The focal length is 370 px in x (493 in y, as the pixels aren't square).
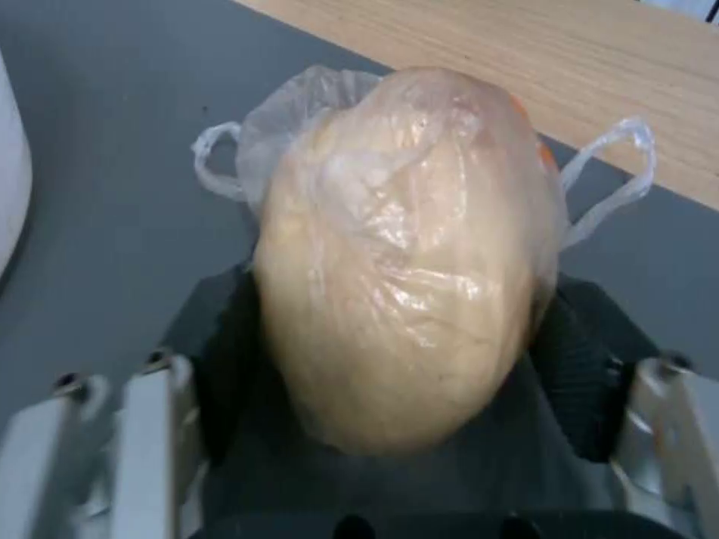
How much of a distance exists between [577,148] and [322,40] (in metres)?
0.138

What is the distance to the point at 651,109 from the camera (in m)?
0.204

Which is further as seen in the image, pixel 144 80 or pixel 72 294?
pixel 144 80

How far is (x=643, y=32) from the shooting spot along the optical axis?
0.268 metres

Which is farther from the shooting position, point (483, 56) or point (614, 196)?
point (483, 56)

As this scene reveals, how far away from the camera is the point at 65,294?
108 millimetres

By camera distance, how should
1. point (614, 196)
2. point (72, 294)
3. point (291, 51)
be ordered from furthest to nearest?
point (291, 51) > point (614, 196) > point (72, 294)

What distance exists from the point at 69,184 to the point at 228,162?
0.178ft

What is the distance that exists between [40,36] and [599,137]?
10.82 inches

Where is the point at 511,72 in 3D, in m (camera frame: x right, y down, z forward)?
(0.088, -0.085, 0.211)

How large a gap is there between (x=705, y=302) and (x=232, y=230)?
167mm

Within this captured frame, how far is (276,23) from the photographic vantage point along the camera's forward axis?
0.212 meters

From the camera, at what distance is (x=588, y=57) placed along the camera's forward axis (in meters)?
0.233

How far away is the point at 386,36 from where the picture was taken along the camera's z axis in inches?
8.64

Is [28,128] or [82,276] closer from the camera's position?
[82,276]

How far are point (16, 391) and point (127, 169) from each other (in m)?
0.066

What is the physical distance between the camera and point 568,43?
0.797ft

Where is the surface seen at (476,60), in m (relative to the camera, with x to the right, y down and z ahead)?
(0.069, -0.092, 0.215)

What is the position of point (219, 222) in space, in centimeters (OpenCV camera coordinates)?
(-4.9, -1.2, 12.8)

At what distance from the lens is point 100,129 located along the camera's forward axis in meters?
0.146

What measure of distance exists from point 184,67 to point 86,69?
0.138 ft

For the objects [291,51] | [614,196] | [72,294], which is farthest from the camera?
[291,51]

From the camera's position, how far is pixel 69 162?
5.32 inches
